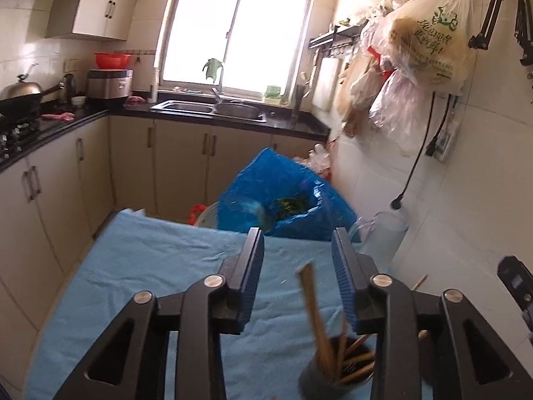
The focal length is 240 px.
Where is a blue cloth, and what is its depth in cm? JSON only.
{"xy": [144, 274], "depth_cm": 36.1}
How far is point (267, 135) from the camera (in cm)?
142.7
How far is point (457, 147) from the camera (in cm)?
52.3
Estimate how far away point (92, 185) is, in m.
1.061
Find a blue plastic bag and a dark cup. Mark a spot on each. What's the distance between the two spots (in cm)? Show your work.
Blue plastic bag: at (276, 200), depth ~ 85.8 cm
Dark cup: at (334, 376), depth ~ 22.4 cm
Difference across the image ~ 20.4 cm
Depth difference = 85.8 - 22.4 = 63.4 cm
Straight-line distance = sqrt(difference across the image**2 + depth difference**2) = sqrt(20.4**2 + 63.4**2) = 66.6 cm
